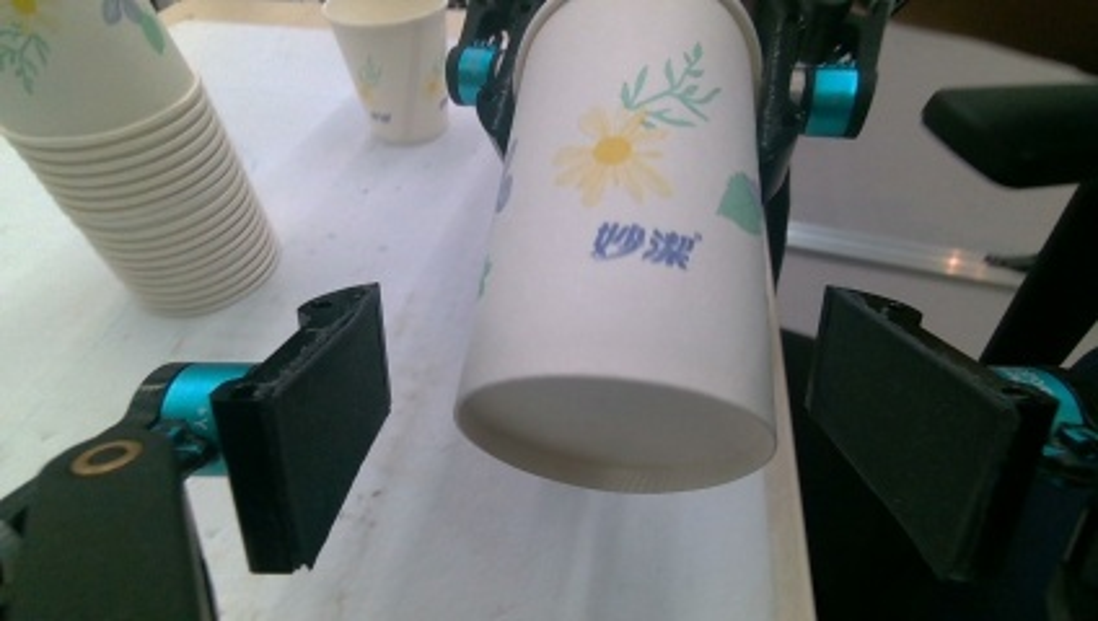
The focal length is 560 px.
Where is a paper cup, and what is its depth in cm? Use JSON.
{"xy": [615, 394], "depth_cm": 7.9}
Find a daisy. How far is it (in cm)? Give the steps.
Pixel: (607, 161)
Edge pixels: (555, 161), (658, 151)
Size in the image = √((658 − 555)² + (161 − 151)²) = 103 px
Actual size ≈ 1.7 cm
Depth = focal length × actual size ÷ size in the image = 560 × 1.7 ÷ 103 = 9.2 cm
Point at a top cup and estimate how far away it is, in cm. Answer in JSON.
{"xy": [94, 71], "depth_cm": 19.5}
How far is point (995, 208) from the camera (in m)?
1.261
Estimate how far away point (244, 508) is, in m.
0.071
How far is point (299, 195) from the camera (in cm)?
33.6
